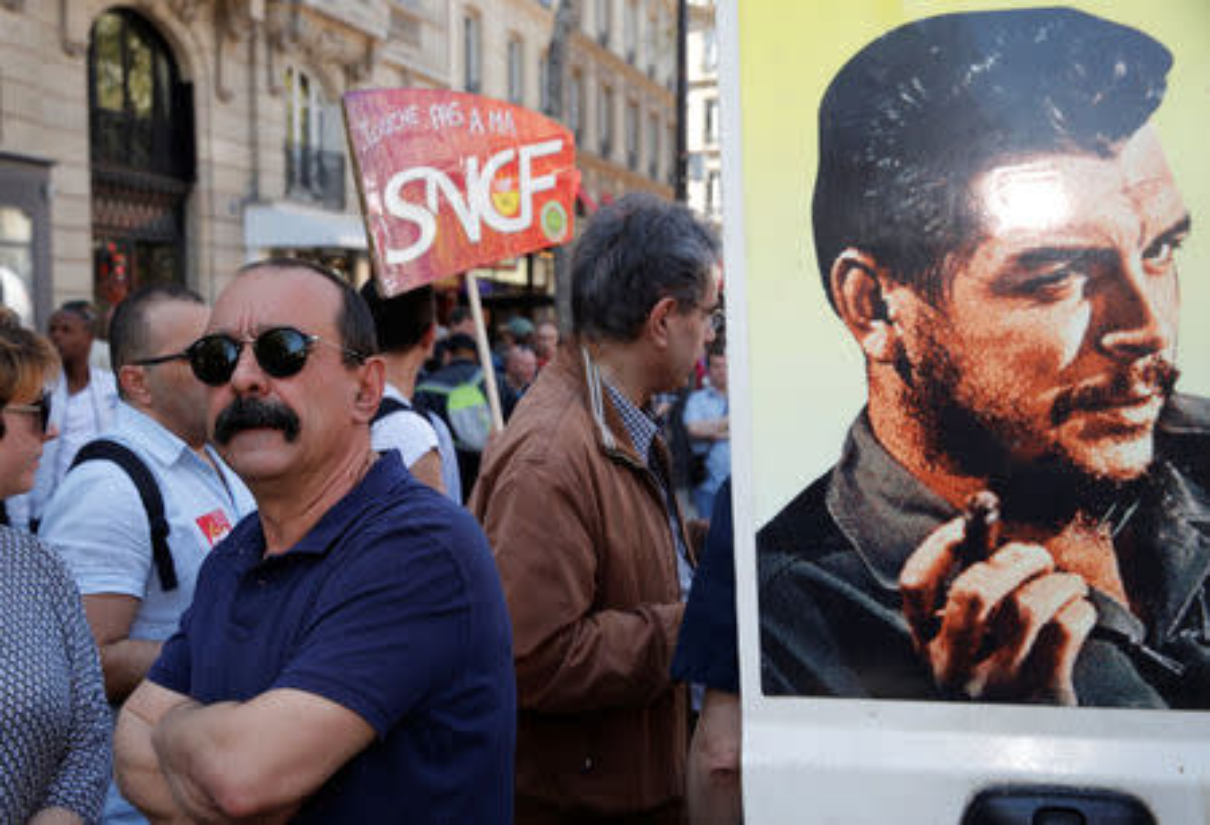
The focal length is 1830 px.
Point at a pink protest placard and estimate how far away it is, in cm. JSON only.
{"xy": [455, 181], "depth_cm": 486.3}
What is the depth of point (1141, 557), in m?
2.020
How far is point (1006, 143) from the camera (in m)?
2.063
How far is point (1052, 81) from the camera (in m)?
2.050
